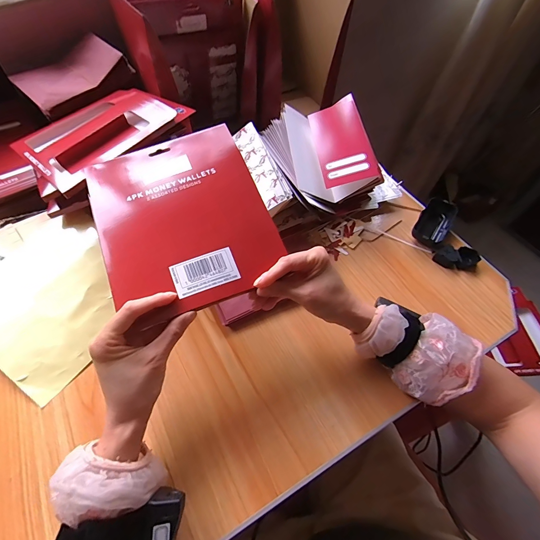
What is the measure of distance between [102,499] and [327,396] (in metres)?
0.254

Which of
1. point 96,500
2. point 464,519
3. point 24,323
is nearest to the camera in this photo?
point 96,500

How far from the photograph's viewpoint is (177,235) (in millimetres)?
349

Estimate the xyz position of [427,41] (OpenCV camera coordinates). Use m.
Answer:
(0.572, -0.826, 1.095)

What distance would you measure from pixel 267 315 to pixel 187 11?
21.04 inches

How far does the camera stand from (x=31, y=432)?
350 mm

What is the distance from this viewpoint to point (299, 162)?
52.2 cm

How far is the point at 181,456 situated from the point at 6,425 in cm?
20.9

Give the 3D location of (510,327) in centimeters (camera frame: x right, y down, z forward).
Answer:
(36.2, 8.7, 45.4)

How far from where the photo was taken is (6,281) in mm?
430

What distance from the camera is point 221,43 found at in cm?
57.3

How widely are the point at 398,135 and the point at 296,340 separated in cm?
133.6

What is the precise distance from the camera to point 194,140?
407mm

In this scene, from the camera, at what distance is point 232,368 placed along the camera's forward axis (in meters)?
0.401

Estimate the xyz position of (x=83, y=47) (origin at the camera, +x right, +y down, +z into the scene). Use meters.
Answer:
(-0.357, -0.427, 0.579)

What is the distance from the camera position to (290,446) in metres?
0.354

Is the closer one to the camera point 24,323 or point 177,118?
point 24,323

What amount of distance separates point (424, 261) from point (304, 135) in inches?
12.20

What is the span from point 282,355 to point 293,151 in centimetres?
34.2

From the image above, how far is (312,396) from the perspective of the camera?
387mm

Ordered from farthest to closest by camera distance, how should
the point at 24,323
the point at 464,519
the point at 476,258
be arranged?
the point at 464,519 → the point at 476,258 → the point at 24,323

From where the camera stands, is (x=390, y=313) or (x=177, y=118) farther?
(x=177, y=118)

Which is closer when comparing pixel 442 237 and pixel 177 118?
pixel 177 118
